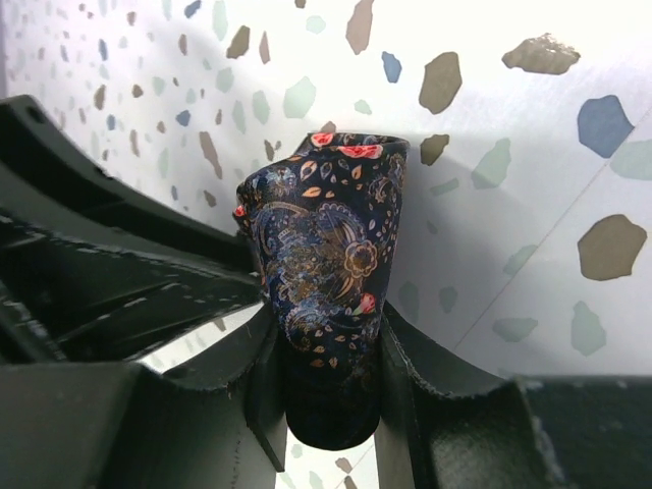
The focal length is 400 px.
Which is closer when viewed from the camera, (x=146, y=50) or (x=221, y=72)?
(x=221, y=72)

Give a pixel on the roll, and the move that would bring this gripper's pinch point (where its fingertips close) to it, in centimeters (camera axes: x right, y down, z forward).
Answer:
(326,233), offset (0.0, -2.2, -5.9)

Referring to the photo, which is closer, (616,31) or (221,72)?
(616,31)

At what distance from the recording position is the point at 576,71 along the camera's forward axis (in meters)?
0.10

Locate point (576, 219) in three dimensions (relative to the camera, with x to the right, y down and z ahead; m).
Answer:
(0.068, -0.009, 0.111)

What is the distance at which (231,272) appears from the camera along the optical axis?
171 millimetres

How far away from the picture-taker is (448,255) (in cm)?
13.9

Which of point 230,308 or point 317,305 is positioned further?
point 230,308

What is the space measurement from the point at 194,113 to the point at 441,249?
165 millimetres

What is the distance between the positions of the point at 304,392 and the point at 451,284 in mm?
68

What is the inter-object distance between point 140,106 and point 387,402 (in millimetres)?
274

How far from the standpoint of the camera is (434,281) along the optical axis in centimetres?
14.5

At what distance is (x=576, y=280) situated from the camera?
11.4 cm

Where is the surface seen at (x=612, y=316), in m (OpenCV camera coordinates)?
(0.077, 0.018, 0.110)

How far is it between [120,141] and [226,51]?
0.15 meters

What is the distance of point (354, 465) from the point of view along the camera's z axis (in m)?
0.19

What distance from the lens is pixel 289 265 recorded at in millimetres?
93

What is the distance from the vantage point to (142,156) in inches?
11.06
